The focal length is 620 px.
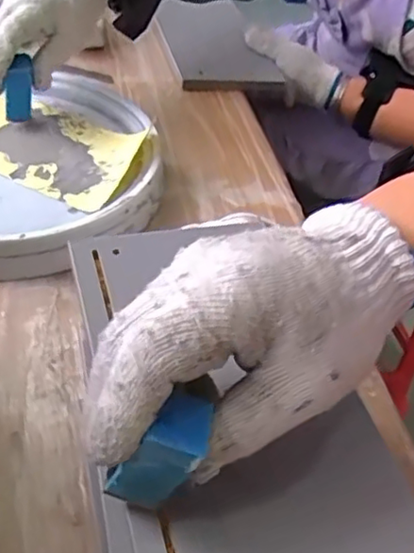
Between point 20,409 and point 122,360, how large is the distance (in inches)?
8.67

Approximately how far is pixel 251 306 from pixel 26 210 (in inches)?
14.28

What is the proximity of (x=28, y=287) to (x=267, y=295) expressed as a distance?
0.314m

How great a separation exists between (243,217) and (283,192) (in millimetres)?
144

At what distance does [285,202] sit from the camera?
62.5cm

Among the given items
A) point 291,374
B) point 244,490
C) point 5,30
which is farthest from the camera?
point 5,30

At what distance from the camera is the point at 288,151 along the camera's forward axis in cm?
90.0

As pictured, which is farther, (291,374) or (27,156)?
(27,156)

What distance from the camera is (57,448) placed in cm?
37.8

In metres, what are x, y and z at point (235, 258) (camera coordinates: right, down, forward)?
(0.009, -0.005, 0.228)

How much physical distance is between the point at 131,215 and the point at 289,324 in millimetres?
335

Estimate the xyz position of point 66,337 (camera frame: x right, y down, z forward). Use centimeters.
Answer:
(-10.6, 4.6, 45.4)

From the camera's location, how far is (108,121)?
667 mm

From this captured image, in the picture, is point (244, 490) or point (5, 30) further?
point (5, 30)

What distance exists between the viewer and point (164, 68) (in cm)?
79.2

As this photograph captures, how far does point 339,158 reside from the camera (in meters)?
0.933

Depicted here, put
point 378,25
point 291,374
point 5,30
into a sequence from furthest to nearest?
point 378,25 → point 5,30 → point 291,374

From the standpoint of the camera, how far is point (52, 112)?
0.672 meters

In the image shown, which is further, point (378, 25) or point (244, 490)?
point (378, 25)

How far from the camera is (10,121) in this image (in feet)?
2.047

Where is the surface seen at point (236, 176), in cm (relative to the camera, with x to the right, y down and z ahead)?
(2.6, -9.5, 64.7)

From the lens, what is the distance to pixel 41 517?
0.342m

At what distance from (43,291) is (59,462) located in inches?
6.33
